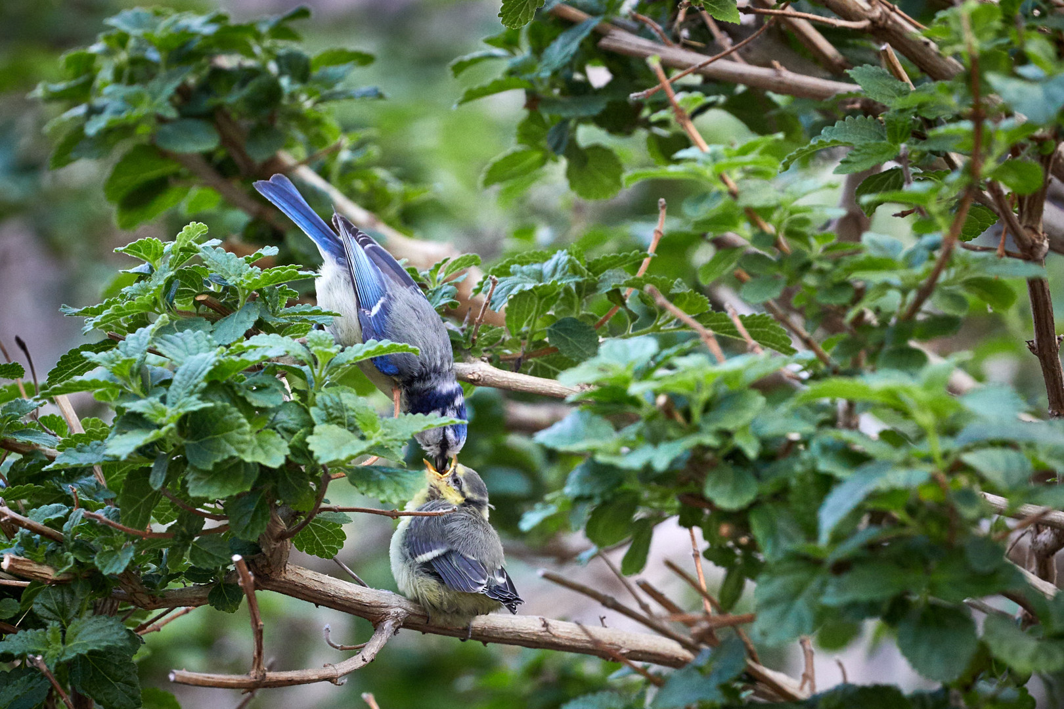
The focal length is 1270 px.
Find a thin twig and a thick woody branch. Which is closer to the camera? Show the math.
Thin twig: at (302, 674), depth ≈ 45.9 cm
Thick woody branch: at (421, 624), depth ≈ 52.8 cm
Compare the depths: 45.9 < 52.8
Answer: thin twig
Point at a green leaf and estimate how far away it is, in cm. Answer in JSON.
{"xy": [863, 490], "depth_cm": 35.8}
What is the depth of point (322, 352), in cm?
43.3
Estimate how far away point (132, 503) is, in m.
0.44
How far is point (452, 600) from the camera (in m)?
0.56
